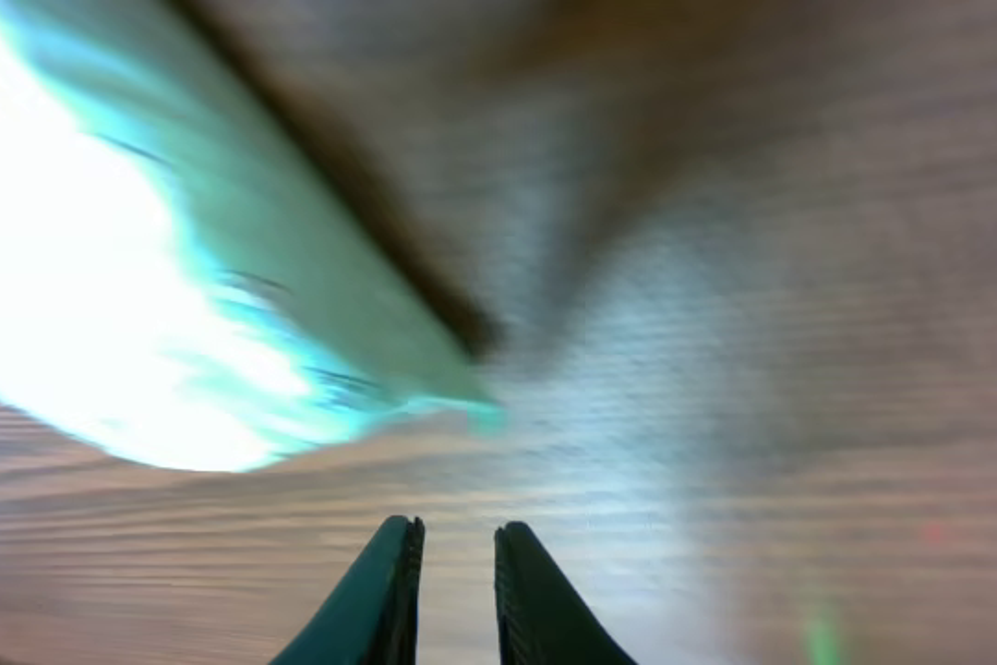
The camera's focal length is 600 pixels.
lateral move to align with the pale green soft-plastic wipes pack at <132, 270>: 41 millimeters left.
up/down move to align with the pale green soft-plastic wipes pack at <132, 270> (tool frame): 47 millimeters up.
